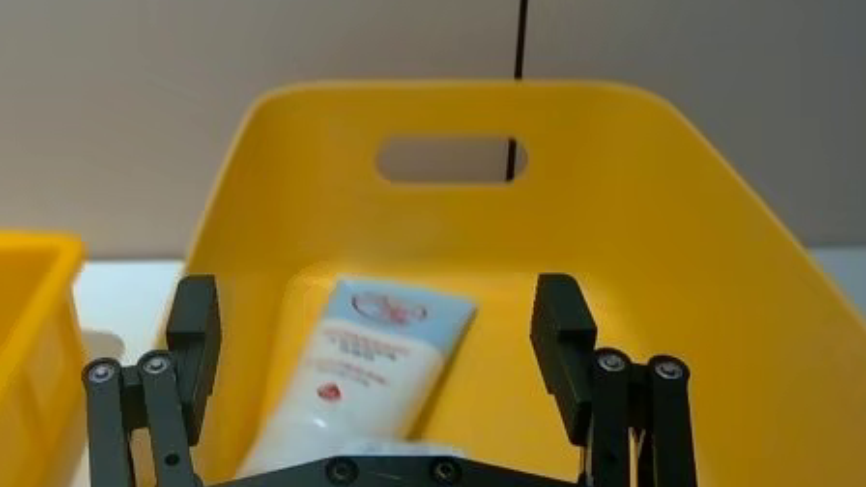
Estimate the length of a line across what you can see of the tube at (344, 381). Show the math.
Physical span ≈ 5.7 cm
Opposite edges: (300, 358), (418, 420)
Span in pixels = √((418 − 300)² + (420 − 358)²) = 133 px
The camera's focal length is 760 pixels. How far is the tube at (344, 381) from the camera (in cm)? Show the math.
Depth = focal length × physical span ÷ span in pixels = 760 × 5.7 ÷ 133 = 32.6 cm
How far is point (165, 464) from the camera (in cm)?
13.0
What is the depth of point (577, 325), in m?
0.154
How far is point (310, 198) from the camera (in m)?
0.408
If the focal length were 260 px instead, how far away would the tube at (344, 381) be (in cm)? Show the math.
Depth = focal length × physical span ÷ span in pixels = 260 × 5.7 ÷ 133 = 11.1 cm
